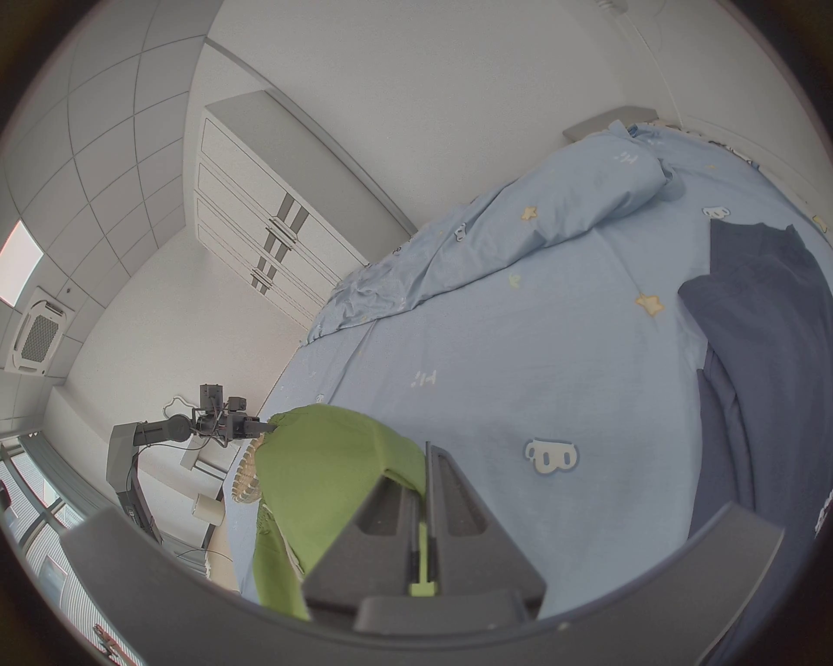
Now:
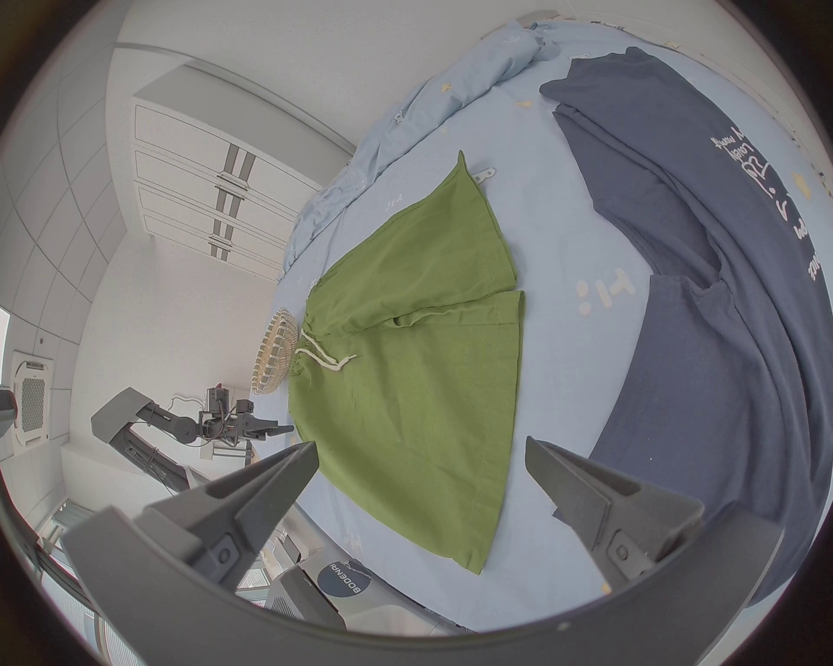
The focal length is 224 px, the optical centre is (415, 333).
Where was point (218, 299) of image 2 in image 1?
[247, 327]
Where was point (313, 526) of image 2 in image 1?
out of view
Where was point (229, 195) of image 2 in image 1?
[278, 241]
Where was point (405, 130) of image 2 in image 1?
[464, 257]
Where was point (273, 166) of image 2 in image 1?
[324, 228]
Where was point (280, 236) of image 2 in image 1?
[320, 293]
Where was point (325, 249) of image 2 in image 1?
[343, 363]
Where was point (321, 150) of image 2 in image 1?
[378, 221]
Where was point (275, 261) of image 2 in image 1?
[310, 312]
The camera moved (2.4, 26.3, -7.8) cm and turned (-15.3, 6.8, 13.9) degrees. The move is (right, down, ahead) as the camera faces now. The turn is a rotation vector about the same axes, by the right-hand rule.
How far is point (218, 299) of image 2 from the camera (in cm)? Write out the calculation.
Match in image 1: (247, 327)
Lens distortion: too large to triangulate
Estimated depth ≈ 207.6 cm
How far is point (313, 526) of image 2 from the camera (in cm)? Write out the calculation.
Match in image 1: out of view, so can't triangulate
Estimated depth ≈ 33.2 cm
